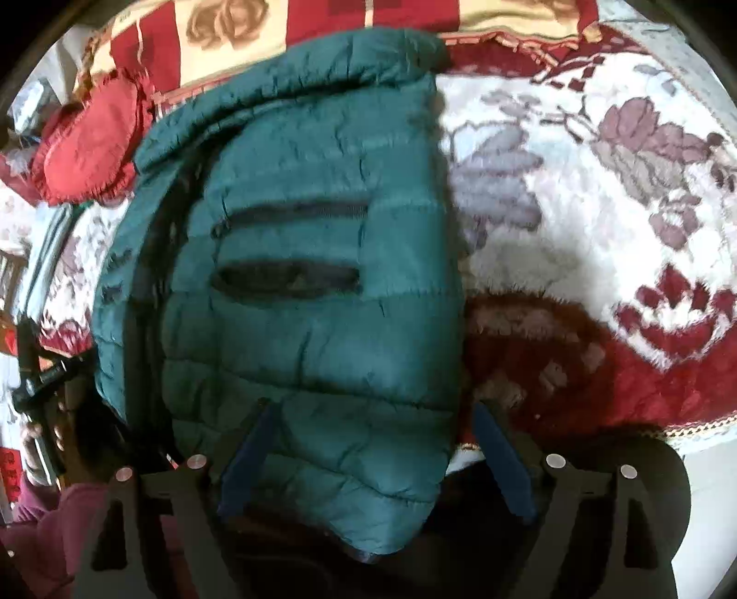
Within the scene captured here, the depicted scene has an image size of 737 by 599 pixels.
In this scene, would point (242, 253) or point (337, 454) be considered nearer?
point (337, 454)

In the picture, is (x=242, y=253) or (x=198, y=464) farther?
(x=242, y=253)

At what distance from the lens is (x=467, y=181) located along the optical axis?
0.540 ft

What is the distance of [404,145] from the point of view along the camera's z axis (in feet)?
0.477

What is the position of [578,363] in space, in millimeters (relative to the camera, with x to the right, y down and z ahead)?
(114, 21, 126)

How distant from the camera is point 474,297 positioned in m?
0.148

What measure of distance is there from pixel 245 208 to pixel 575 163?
253 mm

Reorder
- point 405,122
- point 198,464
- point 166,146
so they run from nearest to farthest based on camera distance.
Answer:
point 198,464 → point 405,122 → point 166,146

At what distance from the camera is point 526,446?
7.3 cm

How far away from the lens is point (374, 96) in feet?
0.558

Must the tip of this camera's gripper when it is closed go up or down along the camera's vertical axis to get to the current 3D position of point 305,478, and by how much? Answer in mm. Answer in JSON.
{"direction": "down", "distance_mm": 43}

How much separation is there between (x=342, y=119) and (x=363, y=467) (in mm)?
225

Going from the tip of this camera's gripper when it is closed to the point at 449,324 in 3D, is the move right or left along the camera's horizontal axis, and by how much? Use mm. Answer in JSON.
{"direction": "right", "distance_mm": 34}

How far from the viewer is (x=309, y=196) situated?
159 millimetres

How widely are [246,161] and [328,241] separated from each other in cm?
12.8

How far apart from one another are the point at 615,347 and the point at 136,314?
35.5 cm

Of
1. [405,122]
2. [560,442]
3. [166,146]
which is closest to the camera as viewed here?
[560,442]

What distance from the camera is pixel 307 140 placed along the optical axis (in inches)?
6.81

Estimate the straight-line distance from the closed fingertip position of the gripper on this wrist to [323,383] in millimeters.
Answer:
26

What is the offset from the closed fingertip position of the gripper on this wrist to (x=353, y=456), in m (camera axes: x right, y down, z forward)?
(-0.009, 0.023, -0.009)

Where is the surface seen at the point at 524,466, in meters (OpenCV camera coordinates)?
(0.043, 0.040, 0.065)

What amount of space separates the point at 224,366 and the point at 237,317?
31mm

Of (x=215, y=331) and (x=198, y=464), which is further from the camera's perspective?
(x=215, y=331)

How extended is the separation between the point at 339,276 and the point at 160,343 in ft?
0.506

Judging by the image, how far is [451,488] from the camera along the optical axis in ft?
0.467

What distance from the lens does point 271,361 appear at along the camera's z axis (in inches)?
5.63

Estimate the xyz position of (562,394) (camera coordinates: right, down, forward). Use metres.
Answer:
(0.104, 0.037, 0.126)
